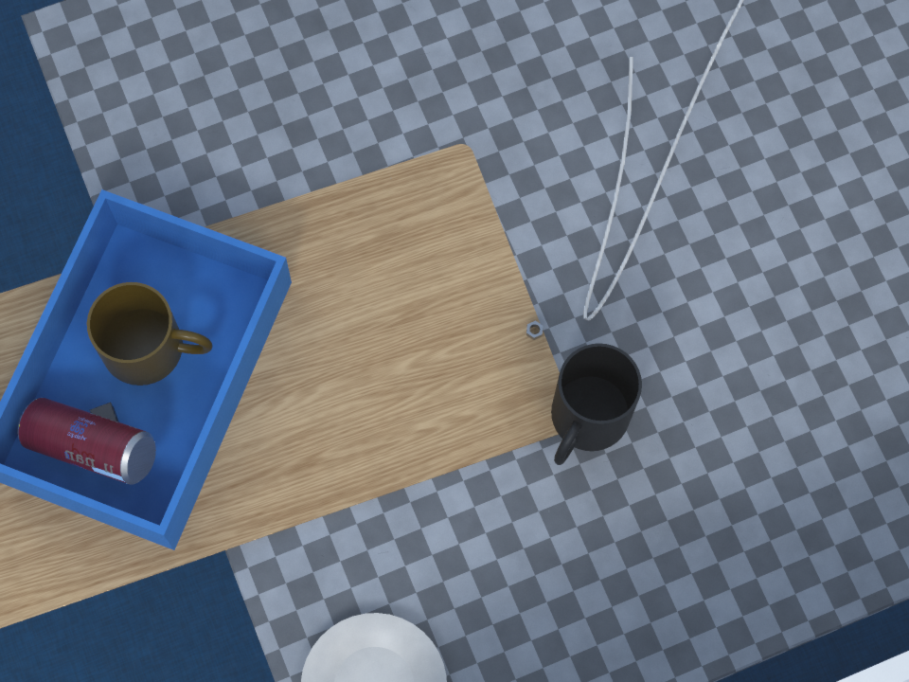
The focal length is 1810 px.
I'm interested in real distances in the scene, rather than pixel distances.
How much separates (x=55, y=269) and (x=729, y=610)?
1258 mm

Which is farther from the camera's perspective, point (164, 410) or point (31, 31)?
point (31, 31)

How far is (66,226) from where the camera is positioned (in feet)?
8.668

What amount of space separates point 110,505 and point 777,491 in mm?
665

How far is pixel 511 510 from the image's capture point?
1.797 meters

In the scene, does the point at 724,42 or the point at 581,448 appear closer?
the point at 581,448

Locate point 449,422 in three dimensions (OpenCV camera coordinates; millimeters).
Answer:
(-5, 83, 1821)

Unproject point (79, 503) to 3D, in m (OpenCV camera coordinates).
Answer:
(-0.358, 0.155, 1.721)

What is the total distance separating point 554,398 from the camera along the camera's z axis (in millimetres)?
1778

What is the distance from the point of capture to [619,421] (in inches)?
67.67

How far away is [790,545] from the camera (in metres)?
1.789

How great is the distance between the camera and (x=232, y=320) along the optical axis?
184.7 cm

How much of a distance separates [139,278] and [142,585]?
75.0 cm

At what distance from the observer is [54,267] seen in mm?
2623

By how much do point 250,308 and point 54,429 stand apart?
9.40 inches

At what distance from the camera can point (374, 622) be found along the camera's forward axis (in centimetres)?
174.8
